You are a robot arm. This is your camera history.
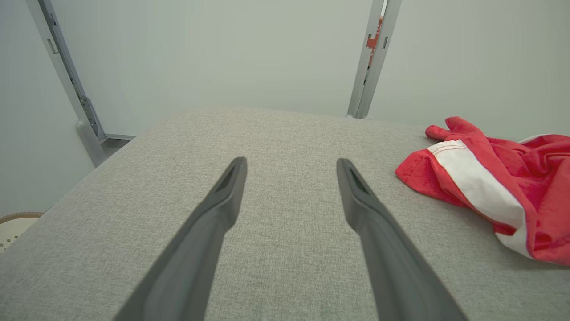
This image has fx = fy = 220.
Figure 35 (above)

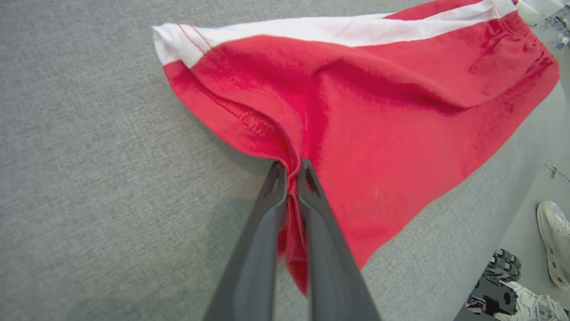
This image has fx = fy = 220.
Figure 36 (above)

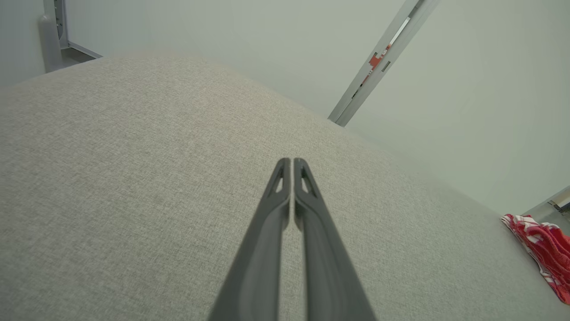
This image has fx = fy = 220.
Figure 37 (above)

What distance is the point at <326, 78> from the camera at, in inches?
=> 28.1 inches
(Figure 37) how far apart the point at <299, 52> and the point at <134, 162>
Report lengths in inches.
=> 24.1 inches
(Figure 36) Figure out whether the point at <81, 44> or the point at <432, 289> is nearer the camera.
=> The point at <81, 44>
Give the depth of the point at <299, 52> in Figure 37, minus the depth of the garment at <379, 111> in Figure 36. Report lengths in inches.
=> 20.4 inches
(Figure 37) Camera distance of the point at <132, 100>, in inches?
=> 9.8 inches
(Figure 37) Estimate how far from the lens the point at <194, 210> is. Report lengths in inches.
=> 7.3 inches
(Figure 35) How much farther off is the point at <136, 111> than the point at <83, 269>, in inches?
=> 25.1 inches
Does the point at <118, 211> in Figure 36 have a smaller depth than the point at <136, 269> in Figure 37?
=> Yes
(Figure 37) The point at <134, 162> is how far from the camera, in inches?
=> 7.6 inches
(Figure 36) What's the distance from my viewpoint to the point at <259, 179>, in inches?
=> 5.1 inches
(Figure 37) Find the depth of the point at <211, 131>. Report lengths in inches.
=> 10.3 inches
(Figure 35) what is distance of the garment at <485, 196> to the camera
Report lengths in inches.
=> 8.4 inches
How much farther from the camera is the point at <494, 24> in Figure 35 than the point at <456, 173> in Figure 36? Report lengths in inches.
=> 16.1 inches
